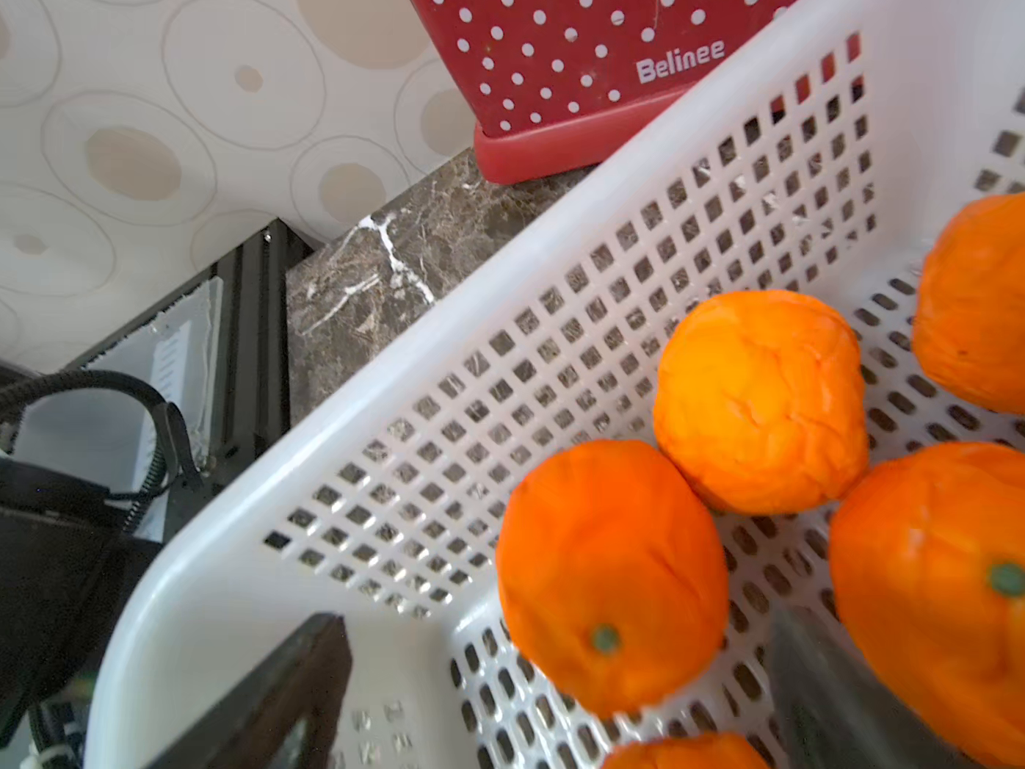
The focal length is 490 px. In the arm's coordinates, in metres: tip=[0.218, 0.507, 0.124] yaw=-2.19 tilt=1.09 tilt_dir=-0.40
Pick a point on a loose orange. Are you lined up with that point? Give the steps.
Loose orange: at (607, 575)
Where the gripper would land if lowered straight down: (607, 651)
Error right in the image ~ 0.003 m
Error up in the image ~ 0.015 m
Image right, in the arm's axes = (cos(yaw), sin(yaw)) = (cos(-2.19), sin(-2.19)) = (-0.580, -0.814)
Image up, in the arm's axes = (-sin(yaw), cos(yaw)) = (0.814, -0.580)
Move = error right * image right + error up * image up = 0.003 * (-0.580, -0.814) + 0.015 * (0.814, -0.580) = (0.010, -0.011) m
Goal = tip + move = (0.218, 0.507) + (0.010, -0.011) = (0.228, 0.496) m
Distance to move = sqrt(0.010**2 + (-0.011)**2) = 0.015 m
Lined up (within 0.02 m)? 0.015 < 0.02, so yes
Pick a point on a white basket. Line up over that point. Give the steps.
White basket: at (385, 375)
Where the gripper would land if lowered straight down: (607, 651)
Error right in the image ~ -0.055 m
Error up in the image ~ 0.065 m
Image right, in the arm's axes = (cos(yaw), sin(yaw)) = (cos(-2.19), sin(-2.19)) = (-0.580, -0.814)
Image up, in the arm's axes = (-sin(yaw), cos(yaw)) = (0.814, -0.580)
Move = error right * image right + error up * image up = -0.055 * (-0.580, -0.814) + 0.065 * (0.814, -0.580) = (0.085, 0.007) m
Goal = tip + move = (0.218, 0.507) + (0.085, 0.007) = (0.303, 0.514) m
Distance to move = sqrt(0.085**2 + 0.007**2) = 0.085 m
Already lined up (within 0.02 m)? 0.085 >= 0.02, so no
